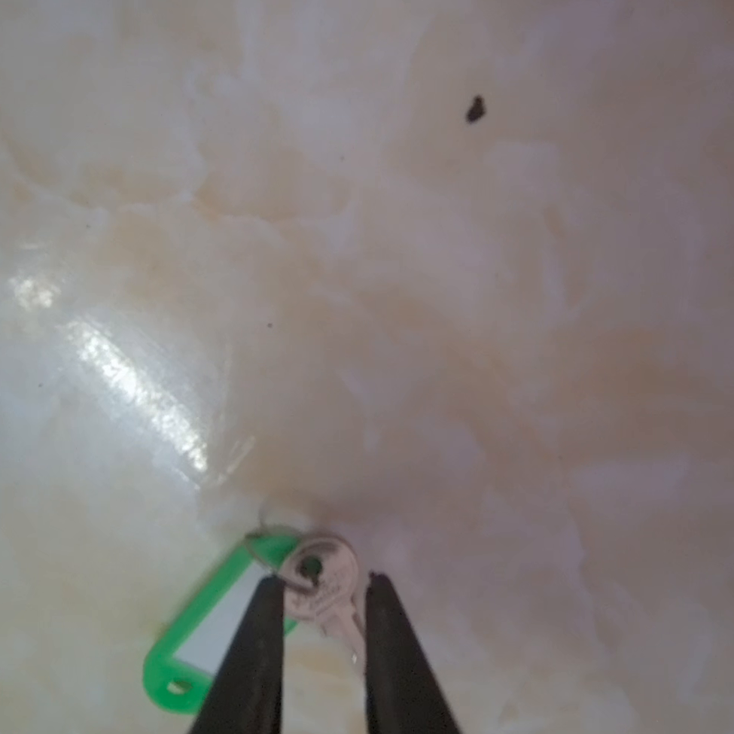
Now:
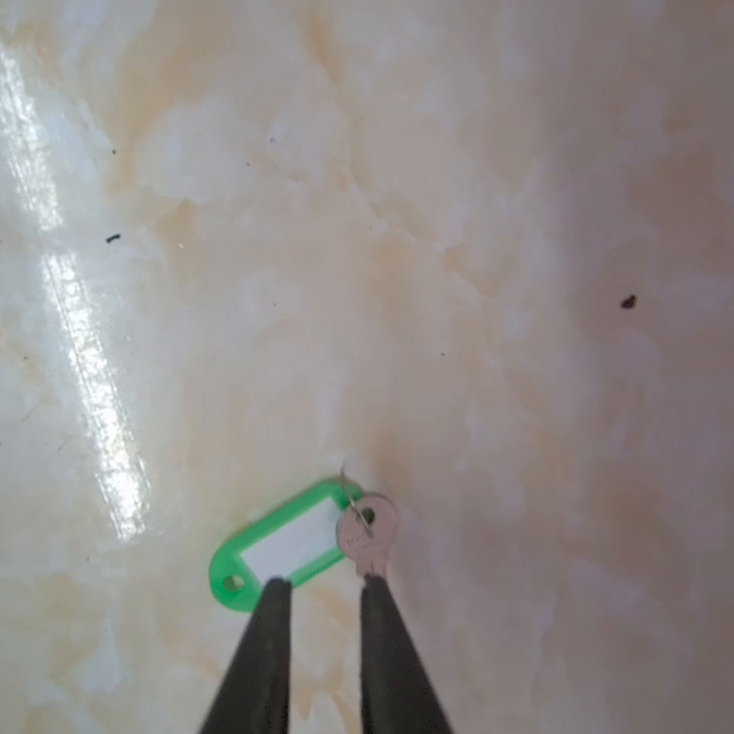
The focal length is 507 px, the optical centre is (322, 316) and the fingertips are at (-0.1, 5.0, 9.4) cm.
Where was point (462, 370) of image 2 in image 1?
[306, 328]
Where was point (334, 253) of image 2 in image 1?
[66, 284]
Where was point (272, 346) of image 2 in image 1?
[68, 433]
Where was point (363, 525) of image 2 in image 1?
[308, 579]
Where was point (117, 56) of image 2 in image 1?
out of view
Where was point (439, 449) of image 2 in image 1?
[334, 436]
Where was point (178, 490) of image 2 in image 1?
[73, 635]
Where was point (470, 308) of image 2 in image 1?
[270, 247]
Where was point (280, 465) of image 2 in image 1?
[164, 553]
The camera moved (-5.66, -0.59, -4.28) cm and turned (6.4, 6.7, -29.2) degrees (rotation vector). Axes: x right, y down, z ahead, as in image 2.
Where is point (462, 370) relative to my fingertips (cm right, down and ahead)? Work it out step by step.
Same point in image 1: (306, 328)
Lens distortion: small
Corrected for the turn = (306, 328) rotated by (-6.4, -6.7, 29.2) degrees = (230, 359)
Disparity in x = 230 - 462 = -232 px
Pixels from centre = 230 - 322 = -92 px
Depth = (focal length · move right - pixels from centre · move ahead) / disparity = (507 · (-5.66) - (-92) · (-4.28)) / (-232) = (-2869.62 - 393.76) / (-232) = -3263.38 / (-232) = 14.1 cm
Right of the camera = (x - centre x) · depth / focal length = (462 - 322) · 14.1 / 507 = 3.9 cm
Down from the camera = (y - centre y) · depth / focal length = (370 - 316) · 14.1 / 507 = 1.5 cm
From the fingertips = (right, down, depth) - fingertips = (3.9, 1.5, 14.1) - (-0.1, 5.0, 9.4) = (4.0, -3.5, 4.7) cm
Is that point where the fingertips would close? no
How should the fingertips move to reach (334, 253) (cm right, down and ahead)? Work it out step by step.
Same point in image 1: (66, 284)
Lens distortion: small
Corrected for the turn = (66, 284) rotated by (-6.4, -6.7, 29.2) degrees = (31, 196)
Disparity in x = 31 - 334 = -303 px
Pixels from centre = 31 - 322 = -291 px
Depth = (focal length · move right - pixels from centre · move ahead) / disparity = (507 · (-5.66) - (-291) · (-4.28)) / (-303) = (-2869.62 - 1245.48) / (-303) = -4115.1 / (-303) = 13.6 cm
Right of the camera = (x - centre x) · depth / focal length = (334 - 322) · 13.6 / 507 = 0.3 cm
Down from the camera = (y - centre y) · depth / focal length = (253 - 316) · 13.6 / 507 = -1.7 cm
From the fingertips = (right, down, depth) - fingertips = (0.3, -1.7, 13.6) - (-0.1, 5.0, 9.4) = (0.4, -6.7, 4.2) cm
Is that point where the fingertips would close? no
